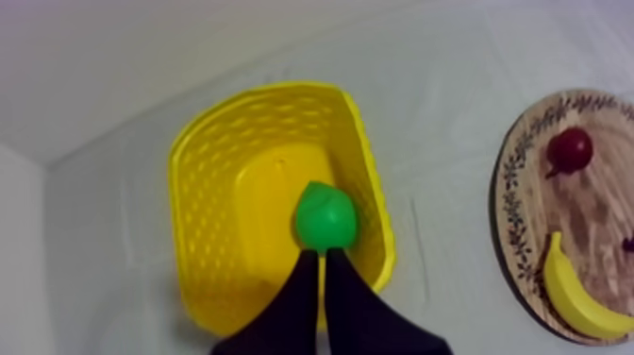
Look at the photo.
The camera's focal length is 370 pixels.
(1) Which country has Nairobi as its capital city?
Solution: Nairobi is the capital city of Kenya.
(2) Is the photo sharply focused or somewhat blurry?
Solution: Somewhat blurry
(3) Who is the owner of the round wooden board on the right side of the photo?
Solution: The photo cannot show that.
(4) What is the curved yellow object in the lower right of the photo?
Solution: A banana
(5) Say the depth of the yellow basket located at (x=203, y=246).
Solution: 365 mm
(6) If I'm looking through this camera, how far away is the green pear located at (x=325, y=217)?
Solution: 363 mm
